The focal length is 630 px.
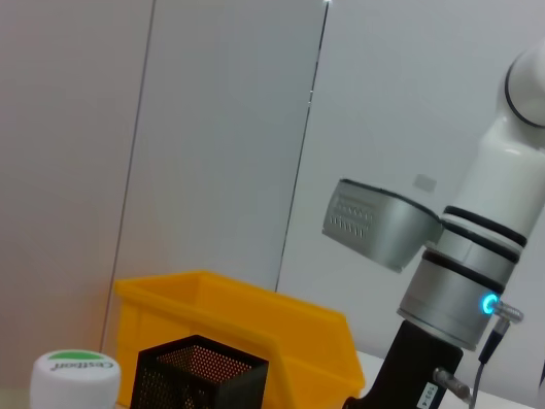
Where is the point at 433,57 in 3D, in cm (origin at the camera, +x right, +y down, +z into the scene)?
(23.3, -21.4, 91.7)

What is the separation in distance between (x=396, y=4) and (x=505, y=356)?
1.746 feet

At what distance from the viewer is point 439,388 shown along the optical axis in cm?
41.6

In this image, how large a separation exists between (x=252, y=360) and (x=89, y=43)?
297 mm

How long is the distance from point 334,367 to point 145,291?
20.0 centimetres

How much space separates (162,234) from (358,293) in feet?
1.264

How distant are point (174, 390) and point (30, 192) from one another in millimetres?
206

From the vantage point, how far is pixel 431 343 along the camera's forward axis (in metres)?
0.412

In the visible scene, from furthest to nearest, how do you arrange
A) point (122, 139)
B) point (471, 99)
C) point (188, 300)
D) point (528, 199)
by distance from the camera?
point (471, 99)
point (188, 300)
point (122, 139)
point (528, 199)

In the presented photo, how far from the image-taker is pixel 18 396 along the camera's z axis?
47.4cm

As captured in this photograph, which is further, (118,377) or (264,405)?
(264,405)

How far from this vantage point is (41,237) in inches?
21.10

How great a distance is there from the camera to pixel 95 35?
1.777 feet

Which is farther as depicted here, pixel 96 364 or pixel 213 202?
pixel 213 202

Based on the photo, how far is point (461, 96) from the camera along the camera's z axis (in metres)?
0.903

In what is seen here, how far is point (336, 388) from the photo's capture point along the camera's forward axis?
608 millimetres

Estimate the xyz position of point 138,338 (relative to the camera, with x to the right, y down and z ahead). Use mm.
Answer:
(-124, 124, 583)

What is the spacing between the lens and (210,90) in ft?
2.351

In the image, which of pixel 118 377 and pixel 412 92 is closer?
pixel 118 377

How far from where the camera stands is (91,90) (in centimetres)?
55.0

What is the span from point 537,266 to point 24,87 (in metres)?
0.696

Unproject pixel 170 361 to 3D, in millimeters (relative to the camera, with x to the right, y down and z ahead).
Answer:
(-79, 121, 485)

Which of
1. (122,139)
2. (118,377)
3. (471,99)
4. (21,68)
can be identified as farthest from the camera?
(471,99)
